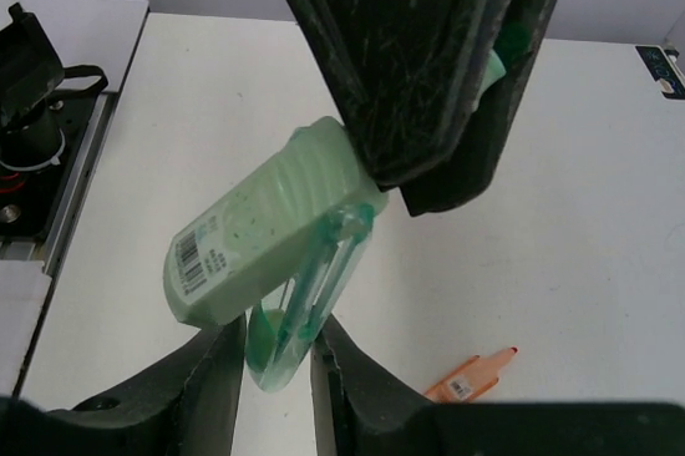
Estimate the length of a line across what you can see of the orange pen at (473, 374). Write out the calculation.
Physical size ≈ 2.7 cm
Edges: (464, 362), (485, 391)
Size in the image = √((485 - 464)² + (391 - 362)²) = 36 px
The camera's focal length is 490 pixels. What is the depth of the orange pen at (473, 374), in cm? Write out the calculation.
Distance from the camera = focal length × physical size / size in the image = 490 × 2.7 / 36 = 36.8 cm
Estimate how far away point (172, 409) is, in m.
0.072
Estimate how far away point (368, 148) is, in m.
0.073
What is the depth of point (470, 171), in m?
0.081
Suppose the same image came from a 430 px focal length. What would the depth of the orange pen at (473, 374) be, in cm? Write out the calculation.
Distance from the camera = focal length × physical size / size in the image = 430 × 2.7 / 36 = 32.2 cm
